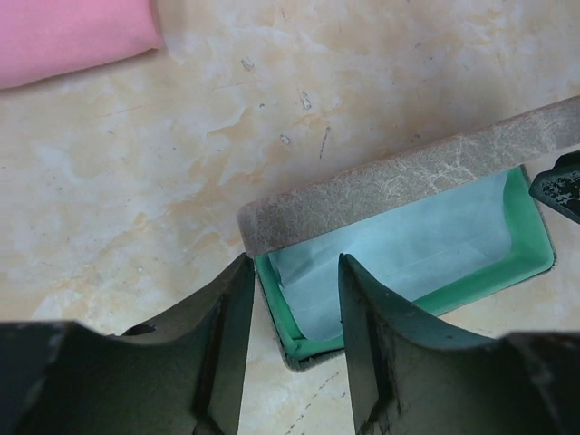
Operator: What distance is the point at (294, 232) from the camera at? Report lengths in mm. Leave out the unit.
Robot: 108
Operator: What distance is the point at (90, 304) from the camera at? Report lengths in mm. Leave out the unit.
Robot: 176
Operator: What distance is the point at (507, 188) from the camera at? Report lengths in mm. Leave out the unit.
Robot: 199
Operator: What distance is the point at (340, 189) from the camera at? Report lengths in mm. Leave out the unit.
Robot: 111
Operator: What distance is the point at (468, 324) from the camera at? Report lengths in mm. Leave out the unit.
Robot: 202
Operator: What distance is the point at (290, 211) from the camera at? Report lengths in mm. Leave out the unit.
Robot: 109
